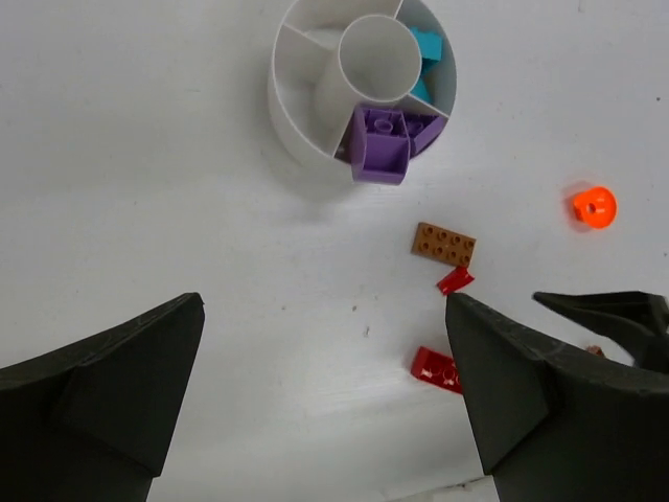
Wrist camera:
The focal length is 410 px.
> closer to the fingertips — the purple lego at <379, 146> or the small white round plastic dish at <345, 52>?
The purple lego.
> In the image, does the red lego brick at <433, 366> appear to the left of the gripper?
No.
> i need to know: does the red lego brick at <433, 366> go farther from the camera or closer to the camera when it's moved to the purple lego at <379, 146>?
Closer.
